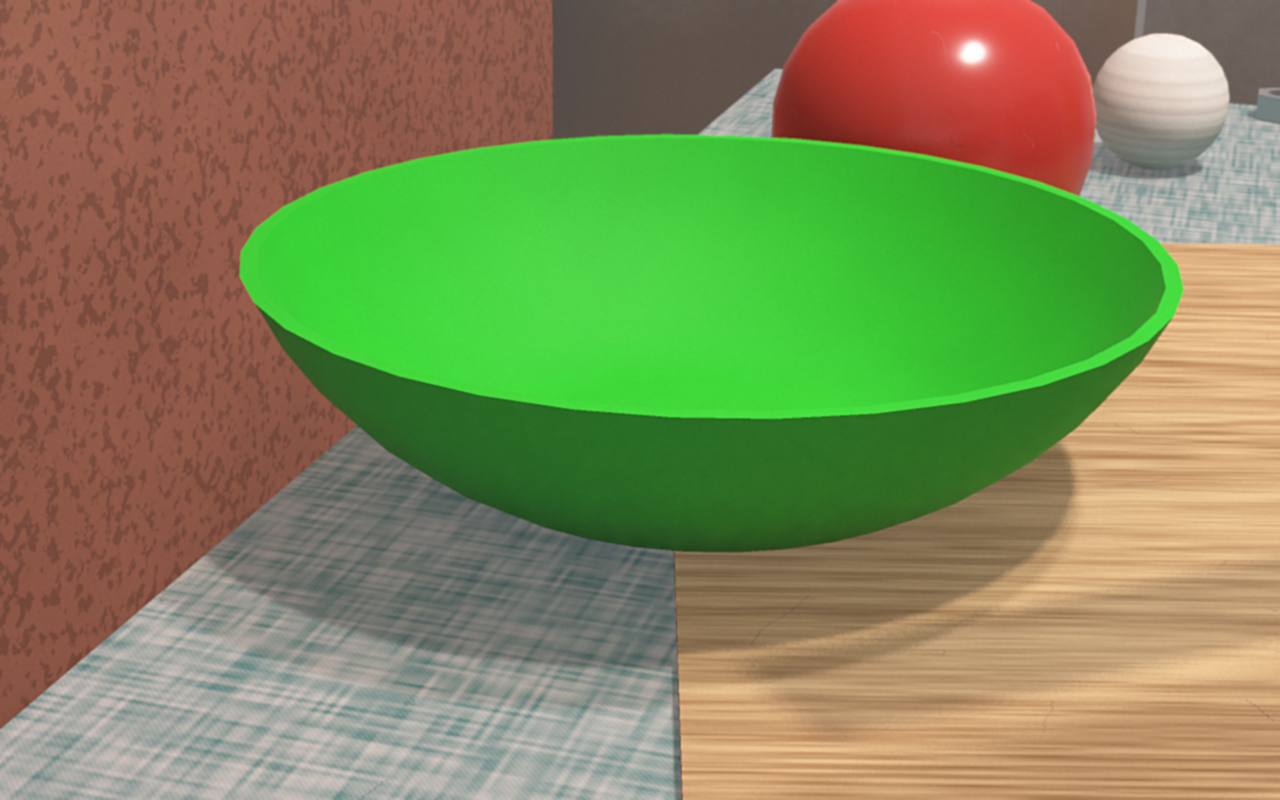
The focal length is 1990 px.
The estimated depth of the bowl at (x=709, y=326) from the camera is 42.2 centimeters.
The estimated depth of the surface at (x=753, y=45) from the camera is 198.8 centimeters.
The estimated depth of the ball at (x=1160, y=101) from the camera is 57.2 centimeters.
The estimated depth of the surface at (x=371, y=237) from the camera is 39.8 centimeters.
The estimated depth of the surface at (x=415, y=395) from the camera is 29.9 centimeters.
The estimated depth of the surface at (x=593, y=237) from the camera is 42.9 centimeters.
